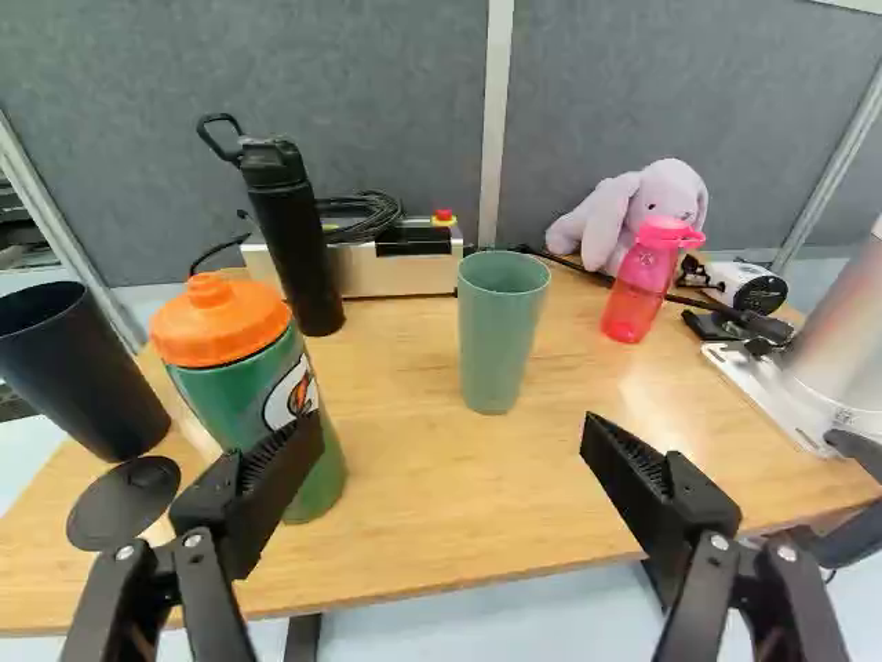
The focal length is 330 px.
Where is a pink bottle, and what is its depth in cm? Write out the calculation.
Pixel: (642, 283)
Edge pixels: (620, 263), (667, 292)
Apparent size = √((667 - 620)² + (292 - 263)²) = 55 px
Actual size ≈ 7.2 cm
Distance = focal length × actual size / apparent size = 330 × 7.2 / 55 = 43.2 cm
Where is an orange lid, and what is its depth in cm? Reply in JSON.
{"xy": [221, 326], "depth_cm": 17.6}
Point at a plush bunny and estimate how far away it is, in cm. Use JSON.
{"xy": [634, 210], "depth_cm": 53.5}
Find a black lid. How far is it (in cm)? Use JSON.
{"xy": [124, 502], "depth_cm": 29.9}
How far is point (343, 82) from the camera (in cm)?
56.6
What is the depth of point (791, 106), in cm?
67.4
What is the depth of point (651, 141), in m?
0.689
